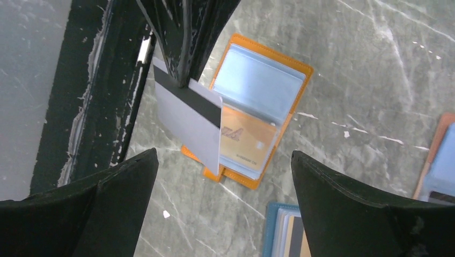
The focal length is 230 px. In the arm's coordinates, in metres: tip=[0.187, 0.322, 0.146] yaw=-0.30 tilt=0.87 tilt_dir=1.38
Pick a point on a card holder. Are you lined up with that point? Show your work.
Card holder: at (261, 78)
Spot straight below the gripper: (222, 156)
Offset right in the picture ≈ 0.023 m
Offset up in the picture ≈ 0.075 m
Picture right, in the arm's axes = (cos(yaw), sin(yaw)) = (cos(-0.30), sin(-0.30)) = (0.955, -0.296)
Picture up, in the arm's axes = (-sin(yaw), cos(yaw)) = (0.296, 0.955)
Move = offset right × picture right + offset up × picture up = 0.023 × (0.955, -0.296) + 0.075 × (0.296, 0.955) = (0.044, 0.065) m
New position = tip + move = (0.187, 0.322) + (0.044, 0.065) = (0.231, 0.387) m
Distance to move = √(0.044² + 0.065²) = 0.078 m
Lined up (within 0.02 m)? 0.078 ≥ 0.02, so no
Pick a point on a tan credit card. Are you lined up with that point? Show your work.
Tan credit card: at (247, 133)
Spot straight below the gripper: (222, 156)
Offset right in the picture ≈ 0.007 m
Offset up in the picture ≈ 0.012 m
Picture right, in the arm's axes = (cos(yaw), sin(yaw)) = (cos(-0.30), sin(-0.30)) = (0.955, -0.296)
Picture up, in the arm's axes = (-sin(yaw), cos(yaw)) = (0.296, 0.955)
Move = offset right × picture right + offset up × picture up = 0.007 × (0.955, -0.296) + 0.012 × (0.296, 0.955) = (0.010, 0.009) m
New position = tip + move = (0.187, 0.322) + (0.010, 0.009) = (0.197, 0.331) m
Distance to move = √(0.010² + 0.009²) = 0.013 m
Lined up (within 0.02 m)? 0.013 < 0.02, so yes
